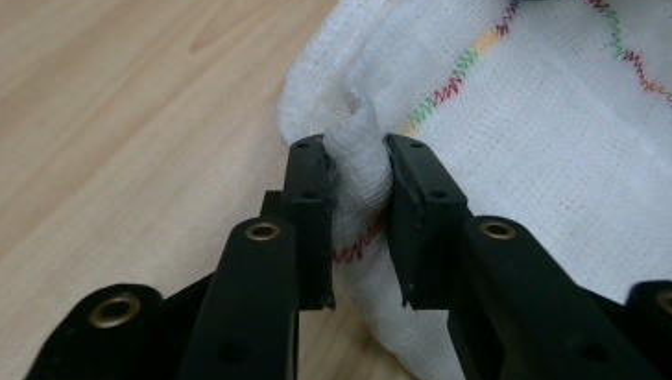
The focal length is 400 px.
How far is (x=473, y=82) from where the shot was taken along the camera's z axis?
0.118m

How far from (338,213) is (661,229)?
0.287ft

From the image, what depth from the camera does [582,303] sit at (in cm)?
5.6

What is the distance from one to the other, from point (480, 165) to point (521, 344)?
67mm

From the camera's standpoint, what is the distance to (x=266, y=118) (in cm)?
13.7

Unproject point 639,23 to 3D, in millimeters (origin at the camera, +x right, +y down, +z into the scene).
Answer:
(113, -62, 148)

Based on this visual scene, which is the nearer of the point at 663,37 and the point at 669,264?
the point at 669,264

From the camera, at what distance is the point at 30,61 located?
14.2cm

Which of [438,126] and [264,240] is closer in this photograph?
[264,240]

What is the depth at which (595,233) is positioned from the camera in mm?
108

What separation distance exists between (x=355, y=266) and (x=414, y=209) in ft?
0.083

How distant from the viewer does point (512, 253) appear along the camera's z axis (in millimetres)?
66

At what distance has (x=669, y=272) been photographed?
10.5 centimetres

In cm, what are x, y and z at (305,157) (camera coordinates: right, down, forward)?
(-0.7, -0.7, 9.0)

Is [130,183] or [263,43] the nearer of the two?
[130,183]

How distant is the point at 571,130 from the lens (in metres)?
0.119

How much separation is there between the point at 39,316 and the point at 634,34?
0.218 m
